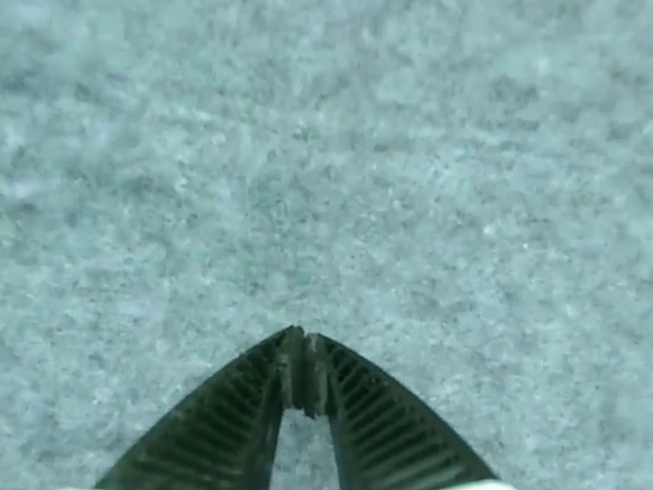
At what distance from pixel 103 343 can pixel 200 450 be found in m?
0.064

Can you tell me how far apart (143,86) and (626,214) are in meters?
0.126

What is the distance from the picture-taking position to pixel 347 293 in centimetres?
13.4

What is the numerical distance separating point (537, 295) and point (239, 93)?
92 mm

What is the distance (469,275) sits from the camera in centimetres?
13.2

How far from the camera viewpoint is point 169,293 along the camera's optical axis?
0.445 feet

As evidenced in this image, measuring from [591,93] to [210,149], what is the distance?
96mm

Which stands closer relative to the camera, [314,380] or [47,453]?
[314,380]

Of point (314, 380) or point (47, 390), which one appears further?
point (47, 390)

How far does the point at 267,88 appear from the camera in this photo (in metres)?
0.126

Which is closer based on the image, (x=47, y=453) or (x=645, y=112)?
(x=645, y=112)

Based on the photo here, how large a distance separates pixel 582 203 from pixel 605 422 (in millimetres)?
61

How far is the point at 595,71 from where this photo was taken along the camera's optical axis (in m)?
0.123

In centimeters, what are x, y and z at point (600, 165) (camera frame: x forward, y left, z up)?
(12.6, -6.9, 2.0)

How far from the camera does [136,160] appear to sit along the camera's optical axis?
0.428 feet

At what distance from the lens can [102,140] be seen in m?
0.130

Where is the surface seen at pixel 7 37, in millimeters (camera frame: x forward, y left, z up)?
(127, 78, 51)

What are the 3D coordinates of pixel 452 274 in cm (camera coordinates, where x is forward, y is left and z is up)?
(13.2, -3.3, -0.8)

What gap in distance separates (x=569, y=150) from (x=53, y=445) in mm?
160

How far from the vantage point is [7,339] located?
0.139m

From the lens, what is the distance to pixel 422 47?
12.4 centimetres
